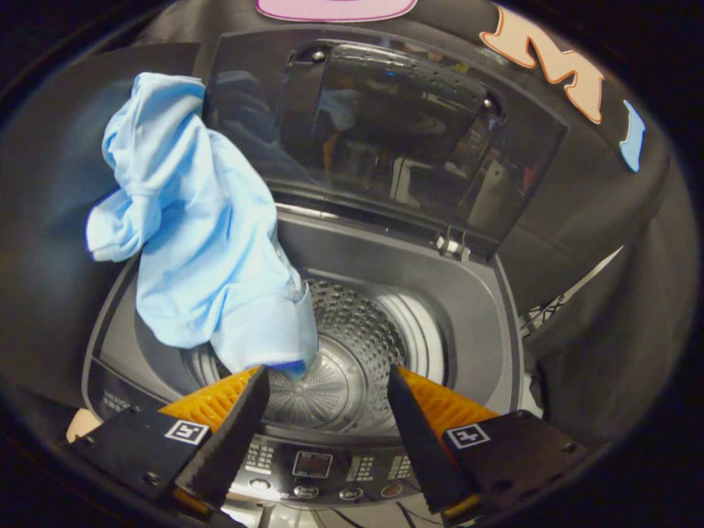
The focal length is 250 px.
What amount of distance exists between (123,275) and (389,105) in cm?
28.2

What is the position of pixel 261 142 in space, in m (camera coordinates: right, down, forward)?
(-0.084, -0.134, 0.202)

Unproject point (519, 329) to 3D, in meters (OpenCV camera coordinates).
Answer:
(0.167, 0.071, 0.201)

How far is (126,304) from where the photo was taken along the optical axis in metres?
0.144

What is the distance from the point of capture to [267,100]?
16.6cm

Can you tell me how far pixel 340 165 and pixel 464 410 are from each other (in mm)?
233

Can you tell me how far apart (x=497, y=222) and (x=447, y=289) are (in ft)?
0.347

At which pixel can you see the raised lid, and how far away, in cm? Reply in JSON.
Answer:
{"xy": [395, 127], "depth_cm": 18.2}

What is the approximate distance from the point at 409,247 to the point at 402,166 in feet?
0.322

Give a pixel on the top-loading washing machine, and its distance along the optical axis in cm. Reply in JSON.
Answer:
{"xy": [471, 318], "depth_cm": 24.8}

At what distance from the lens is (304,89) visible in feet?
0.521

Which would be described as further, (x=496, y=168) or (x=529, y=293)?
(x=529, y=293)

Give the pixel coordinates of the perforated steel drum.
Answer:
(364, 341)

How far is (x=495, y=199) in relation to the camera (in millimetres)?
222

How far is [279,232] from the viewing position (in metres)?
0.250

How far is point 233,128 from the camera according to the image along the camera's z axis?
0.188m

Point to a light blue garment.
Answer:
(200, 219)

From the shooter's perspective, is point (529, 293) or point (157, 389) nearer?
point (157, 389)

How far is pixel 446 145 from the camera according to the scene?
188mm

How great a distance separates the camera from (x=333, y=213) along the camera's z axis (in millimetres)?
259
